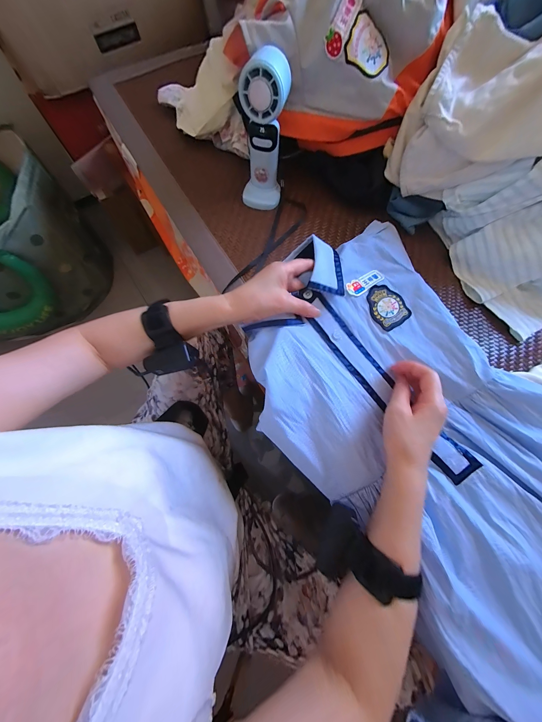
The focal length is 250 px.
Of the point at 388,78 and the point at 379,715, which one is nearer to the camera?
the point at 379,715

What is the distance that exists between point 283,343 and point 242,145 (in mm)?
392

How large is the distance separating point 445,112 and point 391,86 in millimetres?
84

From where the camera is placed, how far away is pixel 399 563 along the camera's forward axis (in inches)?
9.57

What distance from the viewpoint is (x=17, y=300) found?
0.775m

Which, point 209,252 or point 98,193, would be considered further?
point 98,193

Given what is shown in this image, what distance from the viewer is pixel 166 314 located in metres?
0.321

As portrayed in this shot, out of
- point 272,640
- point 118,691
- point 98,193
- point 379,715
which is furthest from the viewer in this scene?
point 98,193

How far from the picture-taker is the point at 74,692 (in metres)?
0.129

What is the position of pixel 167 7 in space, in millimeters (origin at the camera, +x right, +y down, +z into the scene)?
(-232, -794, 559)

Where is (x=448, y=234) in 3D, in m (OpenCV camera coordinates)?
(0.291, -0.206, 0.407)

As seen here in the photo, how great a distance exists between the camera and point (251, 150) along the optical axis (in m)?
0.389

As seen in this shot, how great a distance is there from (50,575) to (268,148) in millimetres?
526

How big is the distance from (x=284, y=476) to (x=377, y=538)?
0.961 metres

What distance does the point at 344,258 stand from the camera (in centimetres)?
36.7

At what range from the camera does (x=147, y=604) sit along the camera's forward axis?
167 millimetres

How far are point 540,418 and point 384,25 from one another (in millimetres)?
529

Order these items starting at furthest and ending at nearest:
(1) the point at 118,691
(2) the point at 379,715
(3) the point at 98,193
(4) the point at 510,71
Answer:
(3) the point at 98,193, (4) the point at 510,71, (2) the point at 379,715, (1) the point at 118,691

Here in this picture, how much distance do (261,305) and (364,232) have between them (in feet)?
0.721

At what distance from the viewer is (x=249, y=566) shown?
16.98 inches

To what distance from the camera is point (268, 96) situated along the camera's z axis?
0.318 m

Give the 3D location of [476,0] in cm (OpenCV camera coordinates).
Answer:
(25.0, -43.9, 30.4)

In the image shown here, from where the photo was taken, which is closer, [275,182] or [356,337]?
[356,337]
